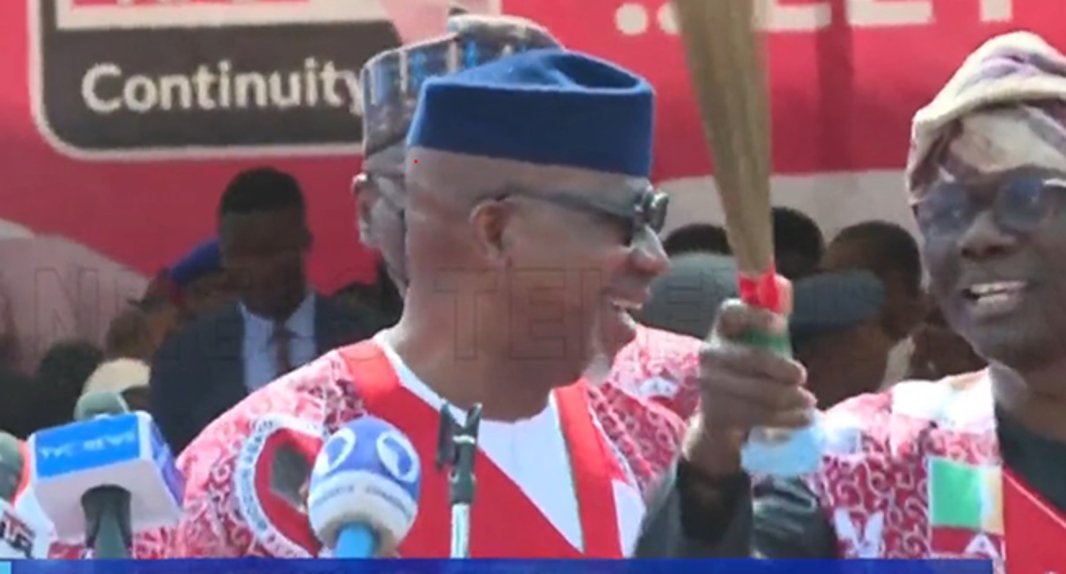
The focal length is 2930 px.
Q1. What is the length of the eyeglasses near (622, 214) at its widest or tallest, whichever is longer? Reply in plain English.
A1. 0.14 m end to end.

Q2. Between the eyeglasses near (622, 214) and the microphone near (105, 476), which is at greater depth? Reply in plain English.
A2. The eyeglasses.

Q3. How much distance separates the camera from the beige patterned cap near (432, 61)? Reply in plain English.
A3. Roughly 2.56 m.

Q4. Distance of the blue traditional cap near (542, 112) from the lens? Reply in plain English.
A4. Approximately 2.44 m.

